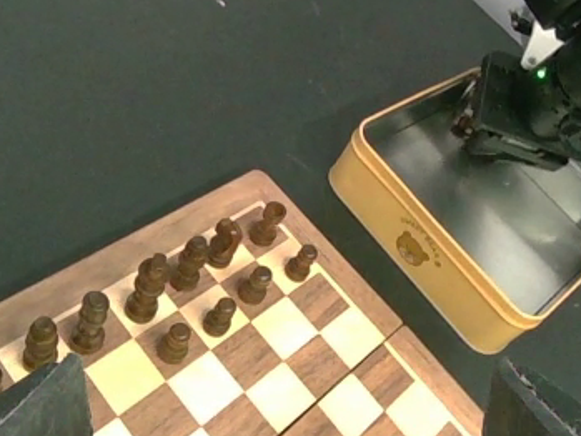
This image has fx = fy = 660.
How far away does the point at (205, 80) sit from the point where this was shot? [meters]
0.519m

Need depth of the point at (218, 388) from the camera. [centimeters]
35.7cm

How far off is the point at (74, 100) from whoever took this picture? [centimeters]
46.2cm

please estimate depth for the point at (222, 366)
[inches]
14.3in

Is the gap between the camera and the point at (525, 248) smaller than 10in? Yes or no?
no

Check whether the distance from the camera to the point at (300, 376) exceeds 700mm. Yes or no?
no

